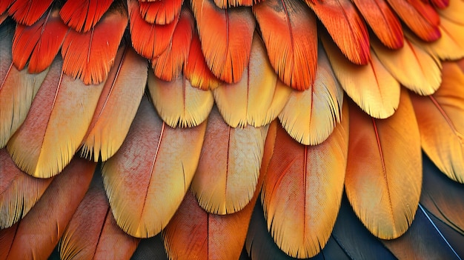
Input: Give me the depth of the red-tipped feather at 93,49.
a. 23.5 cm b. 5.5 cm c. 48.6 cm d. 11.3 cm
Output: a
Input: distance from camera to the point at 138,4?
a. 36.2 cm b. 15.6 cm c. 10.3 cm d. 23.8 cm
Output: d
Input: Depth of the point at 56,220 from the viewer?
a. 36.1 cm b. 15.0 cm c. 23.2 cm
Output: c
Input: Please tell me the depth of the feather at 385,170 as seen from the camera.
a. 14.4 cm b. 40.3 cm c. 67.4 cm d. 24.1 cm
Output: d
Input: What is the distance between the camera and the point at 394,172?
a. 12.5 cm b. 46.6 cm c. 24.1 cm
Output: c
Input: Estimate the distance between the camera and the point at 210,197.
a. 12.8 cm b. 23.2 cm
Output: b
Input: Compute the norm of the vector from the feather at 385,170 to the red-tipped feather at 93,49.
a. 17.0 cm b. 10.7 cm
Output: b
